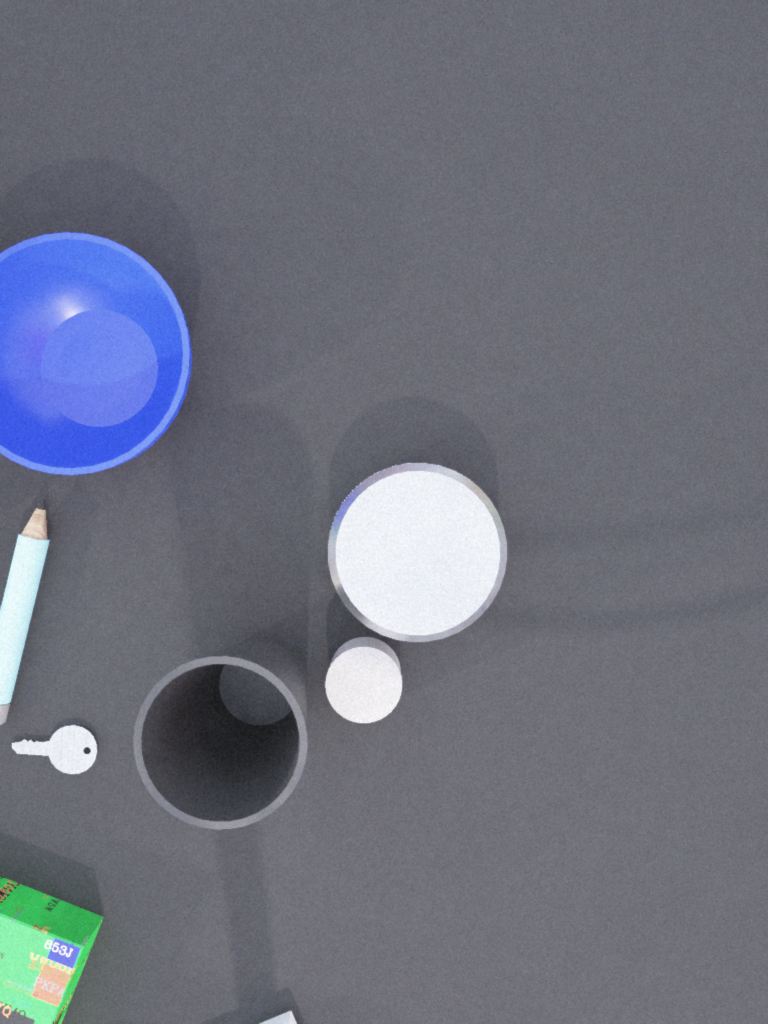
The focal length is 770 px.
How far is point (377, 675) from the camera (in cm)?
37.0
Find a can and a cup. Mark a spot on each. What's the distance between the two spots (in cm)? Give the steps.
Can: at (417, 552), depth ≈ 36.1 cm
Cup: at (225, 734), depth ≈ 37.2 cm
Offset in the image plane ≈ 12.7 cm
Depth offset = 37.2 − 36.1 = 1.1 cm
Distance = √(offset in the image plane² + depth offset²) = √(12.7² + 1.1²) = 12.7 cm
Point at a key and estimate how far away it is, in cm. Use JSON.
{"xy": [65, 748], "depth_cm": 39.5}
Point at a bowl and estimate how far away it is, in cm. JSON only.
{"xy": [86, 354], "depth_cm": 39.1}
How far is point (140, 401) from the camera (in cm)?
39.1
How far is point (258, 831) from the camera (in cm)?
39.8
